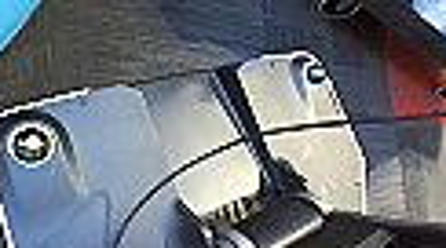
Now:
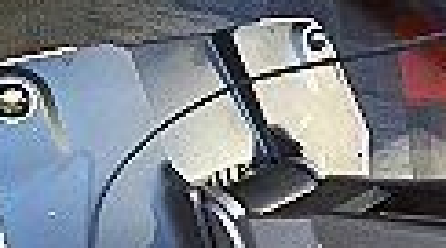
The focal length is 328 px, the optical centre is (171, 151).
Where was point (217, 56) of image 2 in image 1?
[221, 88]
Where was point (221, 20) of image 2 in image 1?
[221, 49]
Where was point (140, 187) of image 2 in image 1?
[154, 225]
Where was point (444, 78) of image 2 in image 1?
[431, 100]
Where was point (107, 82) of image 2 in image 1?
[121, 122]
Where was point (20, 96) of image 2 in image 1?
[39, 140]
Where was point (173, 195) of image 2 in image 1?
[185, 231]
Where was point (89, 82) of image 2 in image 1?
[104, 122]
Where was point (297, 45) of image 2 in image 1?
[297, 79]
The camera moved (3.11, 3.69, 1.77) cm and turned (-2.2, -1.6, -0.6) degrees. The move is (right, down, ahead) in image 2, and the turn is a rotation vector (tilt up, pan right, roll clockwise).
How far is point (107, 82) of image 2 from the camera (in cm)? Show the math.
Match in image 1: (121, 122)
Lens distortion: small
Corrected for the turn = (121, 122) rotated by (2.2, 1.6, 0.6) degrees = (131, 109)
Parallax in y = 109 - 82 = 27 px
Pixels from centre = 109 - 151 = -42 px
Depth = (focal length × move down - pixels from centre × move ahead) / parallax = (328 × 3.69 - (-42) × 1.77) / 27 = (1210.32 - (-74.34)) / 27 = 1284.66 / 27 = 47.6 cm
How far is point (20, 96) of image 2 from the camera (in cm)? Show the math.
Match in image 1: (39, 140)
Lens distortion: small
Corrected for the turn = (39, 140) rotated by (2.2, 1.6, 0.6) degrees = (49, 126)
Parallax in y = 126 - 96 = 30 px
Pixels from centre = 126 - 151 = -25 px
Depth = (focal length × move down - pixels from centre × move ahead) / parallax = (328 × 3.69 - (-25) × 1.77) / 30 = (1210.32 - (-44.25)) / 30 = 1254.57 / 30 = 41.8 cm
